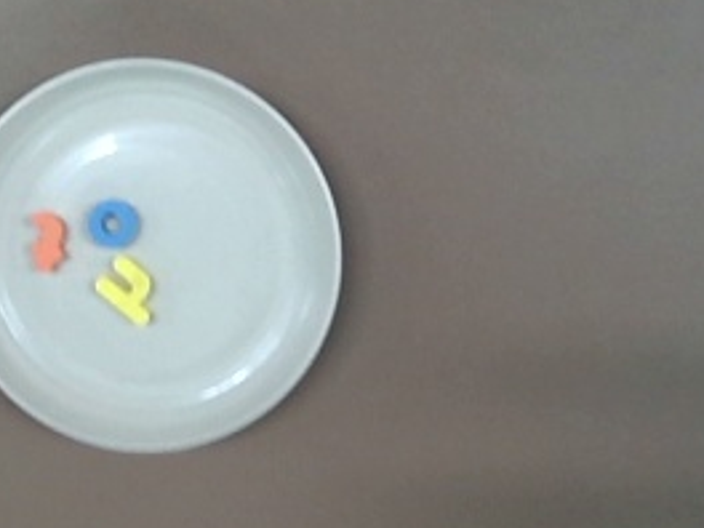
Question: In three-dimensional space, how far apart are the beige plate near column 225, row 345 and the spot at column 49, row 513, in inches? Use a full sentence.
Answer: Going straight from the beige plate near column 225, row 345 to the spot at column 49, row 513 covers 5.4 inches.

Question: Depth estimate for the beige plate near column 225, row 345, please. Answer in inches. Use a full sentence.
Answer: The camera is separated from the beige plate near column 225, row 345 by 21.2 inches.

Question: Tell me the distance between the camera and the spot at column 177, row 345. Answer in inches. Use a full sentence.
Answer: In this image, the depth of the spot at column 177, row 345 is roughly 21.1 inches.

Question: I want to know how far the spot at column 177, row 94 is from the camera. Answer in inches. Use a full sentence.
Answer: The distance between the lens and the spot at column 177, row 94 is 20.3 inches.

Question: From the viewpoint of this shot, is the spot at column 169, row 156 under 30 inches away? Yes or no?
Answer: yes

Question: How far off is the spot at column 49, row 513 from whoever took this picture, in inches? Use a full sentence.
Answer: Measured from the camera, the spot at column 49, row 513 is 21.6 inches away.

